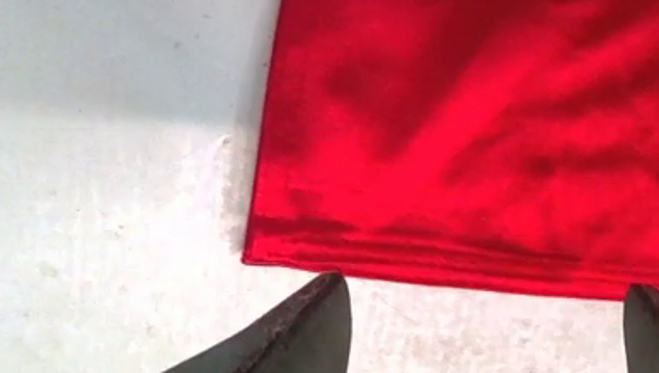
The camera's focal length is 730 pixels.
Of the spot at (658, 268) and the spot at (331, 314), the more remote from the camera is the spot at (658, 268).
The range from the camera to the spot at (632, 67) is 0.18m.
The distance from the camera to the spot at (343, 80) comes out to 0.17m.
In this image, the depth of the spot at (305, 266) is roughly 0.19m.
